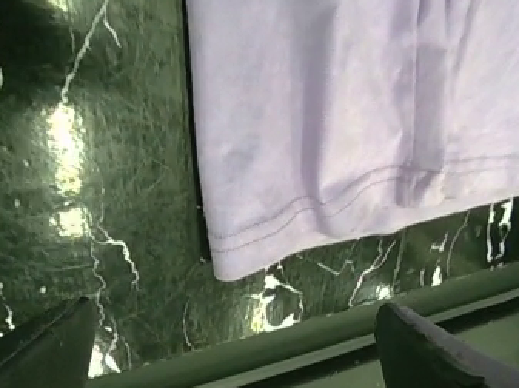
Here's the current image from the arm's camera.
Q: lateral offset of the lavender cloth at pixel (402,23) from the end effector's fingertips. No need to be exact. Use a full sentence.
The lateral move that lines the hand up with the lavender cloth is 7 cm to the right.
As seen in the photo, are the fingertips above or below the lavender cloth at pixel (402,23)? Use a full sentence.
In the photo, the fingertips are below the lavender cloth at pixel (402,23).
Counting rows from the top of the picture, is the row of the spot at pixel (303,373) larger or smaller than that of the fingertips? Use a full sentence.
The row number is larger for the spot at pixel (303,373).
